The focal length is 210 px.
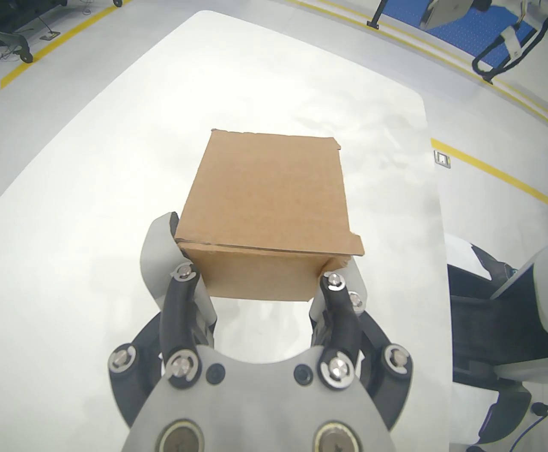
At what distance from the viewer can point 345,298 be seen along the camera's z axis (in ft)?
0.263

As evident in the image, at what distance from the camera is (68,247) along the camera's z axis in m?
0.211

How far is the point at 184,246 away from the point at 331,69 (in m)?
0.556

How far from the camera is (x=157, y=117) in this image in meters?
0.304

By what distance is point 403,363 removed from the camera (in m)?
0.066

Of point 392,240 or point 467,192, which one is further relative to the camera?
point 467,192

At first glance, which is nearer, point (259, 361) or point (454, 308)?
point (259, 361)

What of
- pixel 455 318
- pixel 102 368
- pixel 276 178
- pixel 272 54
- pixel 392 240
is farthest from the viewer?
pixel 455 318

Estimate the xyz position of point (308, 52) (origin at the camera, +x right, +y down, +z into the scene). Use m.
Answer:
(0.111, -0.420, 0.467)

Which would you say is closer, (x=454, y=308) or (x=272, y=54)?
(x=272, y=54)

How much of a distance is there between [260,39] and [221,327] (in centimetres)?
59.5

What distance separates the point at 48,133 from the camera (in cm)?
96.4

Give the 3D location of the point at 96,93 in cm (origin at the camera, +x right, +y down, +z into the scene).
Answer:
(-96.6, -79.7, 111.7)

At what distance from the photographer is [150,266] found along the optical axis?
8.5cm

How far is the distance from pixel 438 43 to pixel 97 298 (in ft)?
11.620

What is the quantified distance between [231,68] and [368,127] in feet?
0.957

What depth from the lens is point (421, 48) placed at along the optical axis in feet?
6.683

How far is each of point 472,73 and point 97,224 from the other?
3613 mm

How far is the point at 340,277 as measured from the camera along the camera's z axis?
0.089m

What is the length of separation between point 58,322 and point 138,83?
0.366 m

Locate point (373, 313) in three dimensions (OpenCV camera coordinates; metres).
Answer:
(0.136, 0.103, 0.246)

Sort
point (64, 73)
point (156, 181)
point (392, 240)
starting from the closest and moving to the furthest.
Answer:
point (156, 181)
point (392, 240)
point (64, 73)

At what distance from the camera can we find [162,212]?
0.810ft
